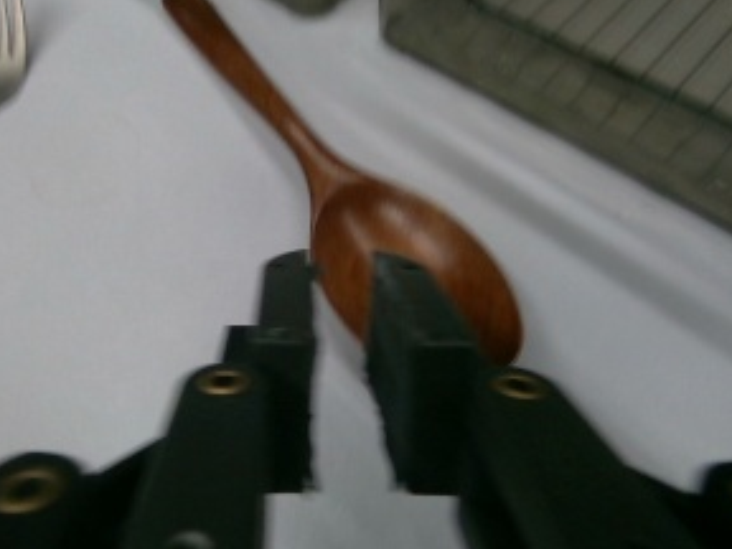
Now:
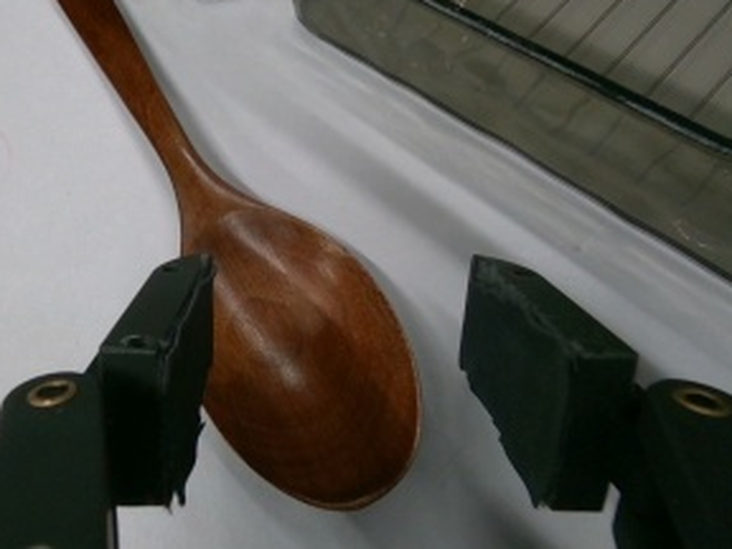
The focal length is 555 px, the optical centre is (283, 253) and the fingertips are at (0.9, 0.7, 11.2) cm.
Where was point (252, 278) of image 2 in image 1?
[374, 233]
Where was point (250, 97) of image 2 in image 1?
[345, 98]
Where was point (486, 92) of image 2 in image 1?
[544, 94]
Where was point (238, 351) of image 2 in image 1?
[364, 288]
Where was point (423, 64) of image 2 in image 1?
[492, 72]
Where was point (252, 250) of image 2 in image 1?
[372, 214]
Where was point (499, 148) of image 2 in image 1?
[553, 138]
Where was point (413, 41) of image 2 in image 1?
[484, 54]
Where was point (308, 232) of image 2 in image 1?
[412, 198]
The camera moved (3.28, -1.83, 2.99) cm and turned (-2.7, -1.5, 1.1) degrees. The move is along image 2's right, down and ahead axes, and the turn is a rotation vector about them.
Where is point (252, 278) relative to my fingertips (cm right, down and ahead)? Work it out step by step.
Same point in image 1: (374, 233)
Lens distortion: small
Corrected for the turn = (374, 233) rotated by (2.7, 1.5, -1.1) degrees = (389, 205)
Parallax in x = 389 - 252 = 137 px
Pixels from centre = 389 - 283 = 106 px
Depth = (focal length * move right - pixels from centre * move ahead) / parallax = (555 * 3.28 - 106 * 2.99) / 137 = (1820.4 - 316.94) / 137 = 1503.46 / 137 = 11.0 cm
Right of the camera = (x - centre x) * depth / focal length = (252 - 283) * 11.0 / 555 = -0.6 cm
Down from the camera = (y - centre y) * depth / focal length = (278 - 253) * 11.0 / 555 = 0.5 cm
Offset = (right, down, depth) - fingertips = (-0.6, 0.5, 11.0) - (0.9, 0.7, 11.2) = (-1.5, -0.2, -0.2) cm
Would closing now pinch that exact spot? yes
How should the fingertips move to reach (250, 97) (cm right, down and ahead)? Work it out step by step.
Same point in image 1: (345, 98)
Lens distortion: small
Corrected for the turn = (345, 98) rotated by (2.7, 1.5, -1.1) degrees = (357, 68)
Parallax in x = 357 - 250 = 107 px
Pixels from centre = 357 - 283 = 74 px
Depth = (focal length * move right - pixels from centre * move ahead) / parallax = (555 * 3.28 - 74 * 2.99) / 107 = (1820.4 - 221.26) / 107 = 1599.14 / 107 = 14.9 cm
Right of the camera = (x - centre x) * depth / focal length = (250 - 283) * 14.9 / 555 = -0.9 cm
Down from the camera = (y - centre y) * depth / focal length = (97 - 253) * 14.9 / 555 = -4.2 cm
Offset = (right, down, depth) - fingertips = (-0.9, -4.2, 14.9) - (0.9, 0.7, 11.2) = (-1.8, -4.9, 3.7) cm
Would closing now pinch that exact spot? no
